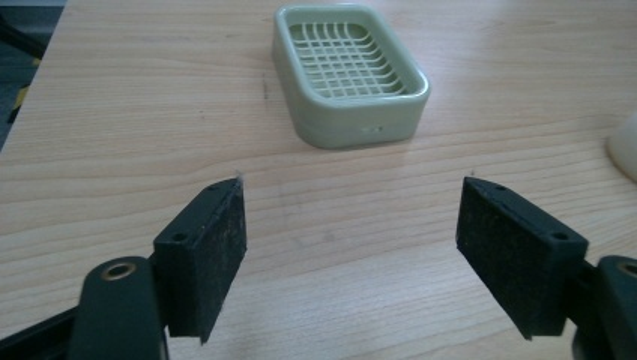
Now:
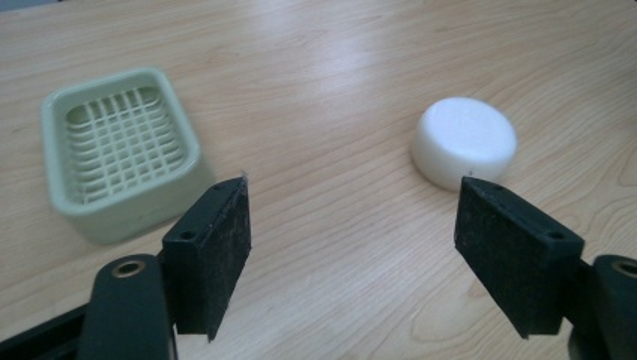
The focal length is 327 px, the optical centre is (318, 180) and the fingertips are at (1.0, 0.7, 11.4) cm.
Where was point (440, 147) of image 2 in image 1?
out of view
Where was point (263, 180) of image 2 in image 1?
[461, 134]
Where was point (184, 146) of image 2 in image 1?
[405, 79]
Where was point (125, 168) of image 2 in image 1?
[345, 86]
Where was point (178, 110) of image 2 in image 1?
[400, 47]
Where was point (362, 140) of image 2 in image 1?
[553, 124]
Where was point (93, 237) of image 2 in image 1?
[312, 138]
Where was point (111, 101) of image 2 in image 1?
[324, 28]
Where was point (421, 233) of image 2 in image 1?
[625, 223]
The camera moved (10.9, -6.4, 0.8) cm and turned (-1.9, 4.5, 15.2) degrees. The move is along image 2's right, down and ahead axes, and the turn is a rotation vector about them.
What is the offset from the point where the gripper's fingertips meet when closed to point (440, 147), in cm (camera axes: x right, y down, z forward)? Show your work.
In image 1: out of view, so can't triangulate
Depth ≈ 20.7 cm
Right of the camera = (x - centre x) × depth / focal length = (440 - 318) × 20.7 / 327 = 7.7 cm
Down from the camera = (y - centre y) × depth / focal length = (147 - 180) × 20.7 / 327 = -2.1 cm
Offset = (right, down, depth) - fingertips = (7.7, -2.1, 20.7) - (1.0, 0.7, 11.4) = (6.7, -2.8, 9.3) cm
Between the fingers? no
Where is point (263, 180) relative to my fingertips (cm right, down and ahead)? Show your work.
In image 1: (461, 134)
Lens distortion: small
Without the rotation = (461, 134) rotated by (1.9, -4.5, -15.2) degrees = (415, 93)
Disparity in x = 415 - 263 = 152 px
Pixels from centre = 415 - 318 = 97 px
Depth = (focal length × move right - pixels from centre × move ahead) / disparity = (327 × 10.9 - 97 × 0.8) / 152 = (3564.3 - 77.6) / 152 = 3486.7 / 152 = 22.9 cm
Right of the camera = (x - centre x) × depth / focal length = (263 - 318) × 22.9 / 327 = -3.9 cm
Down from the camera = (y - centre y) × depth / focal length = (180 - 180) × 22.9 / 327 = 0.0 cm
Offset = (right, down, depth) - fingertips = (-3.9, 0.0, 22.9) - (1.0, 0.7, 11.4) = (-4.9, -0.7, 11.5) cm
Between the fingers? no
